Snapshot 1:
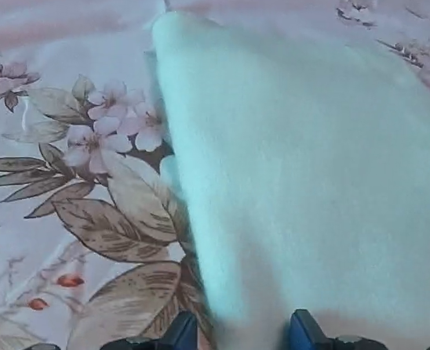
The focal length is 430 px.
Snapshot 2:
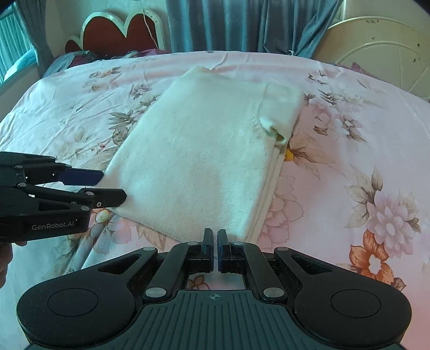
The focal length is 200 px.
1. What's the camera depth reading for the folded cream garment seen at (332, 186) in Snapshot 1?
192 mm
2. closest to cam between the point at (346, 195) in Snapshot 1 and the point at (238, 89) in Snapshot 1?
the point at (346, 195) in Snapshot 1
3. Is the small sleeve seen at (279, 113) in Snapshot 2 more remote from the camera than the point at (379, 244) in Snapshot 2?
yes
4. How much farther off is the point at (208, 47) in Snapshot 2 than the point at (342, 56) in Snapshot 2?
291 mm
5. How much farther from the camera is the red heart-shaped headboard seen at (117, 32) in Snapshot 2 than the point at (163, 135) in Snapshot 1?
1086 mm
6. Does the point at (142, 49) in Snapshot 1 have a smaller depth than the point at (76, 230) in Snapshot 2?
no
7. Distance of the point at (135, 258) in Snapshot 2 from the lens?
82 mm
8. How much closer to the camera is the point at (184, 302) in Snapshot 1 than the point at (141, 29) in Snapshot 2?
1139 mm
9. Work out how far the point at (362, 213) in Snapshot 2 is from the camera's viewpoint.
169 mm
